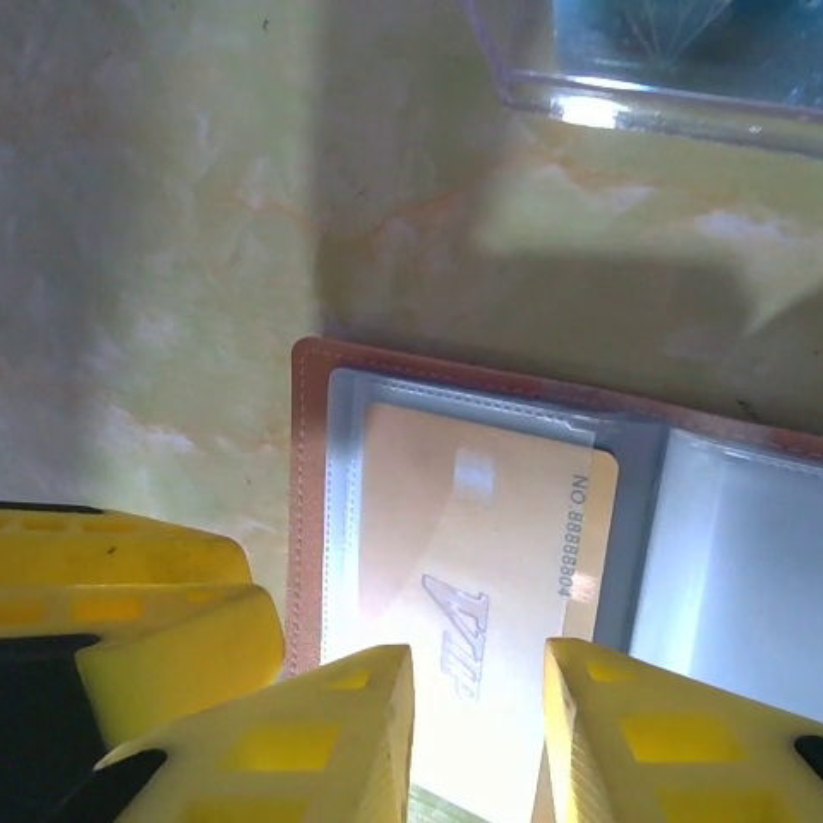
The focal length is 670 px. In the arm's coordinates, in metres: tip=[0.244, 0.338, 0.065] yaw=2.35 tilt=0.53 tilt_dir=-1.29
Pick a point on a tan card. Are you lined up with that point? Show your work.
Tan card: at (486, 518)
Going straight down, the gripper lands at: (570, 569)
Offset right in the image ≈ -0.018 m
Offset up in the image ≈ 0.008 m
Image right, in the arm's axes = (cos(yaw), sin(yaw)) = (cos(2.35), sin(2.35)) = (-0.703, 0.711)
Image up, in the arm's axes = (-sin(yaw), cos(yaw)) = (-0.711, -0.703)
Move = offset right × image right + offset up × image up = -0.018 × (-0.703, 0.711) + 0.008 × (-0.711, -0.703) = (0.007, -0.018) m
Goal = tip + move = (0.244, 0.338) + (0.007, -0.018) = (0.251, 0.320) m
Length of the move = √(0.007² + (-0.018)²) = 0.019 m
Lined up (within 0.02 m)? 0.019 < 0.02, so yes
